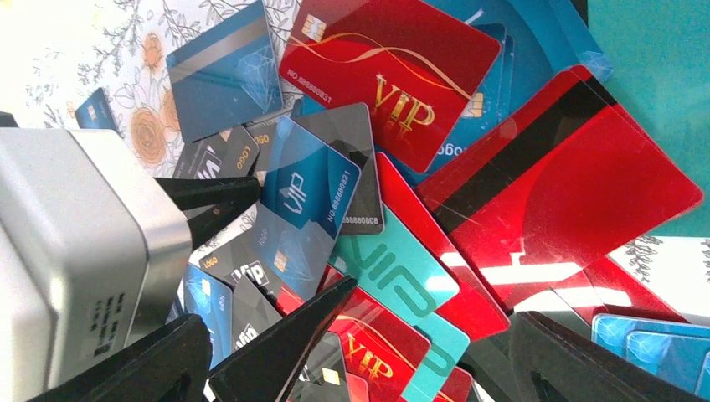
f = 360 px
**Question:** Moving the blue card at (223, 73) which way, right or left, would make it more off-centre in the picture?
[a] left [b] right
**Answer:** a

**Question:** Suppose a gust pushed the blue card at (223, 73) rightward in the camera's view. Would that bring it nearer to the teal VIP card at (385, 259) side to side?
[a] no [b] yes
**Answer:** b

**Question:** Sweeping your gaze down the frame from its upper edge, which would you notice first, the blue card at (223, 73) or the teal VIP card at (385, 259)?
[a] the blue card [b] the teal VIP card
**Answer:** a

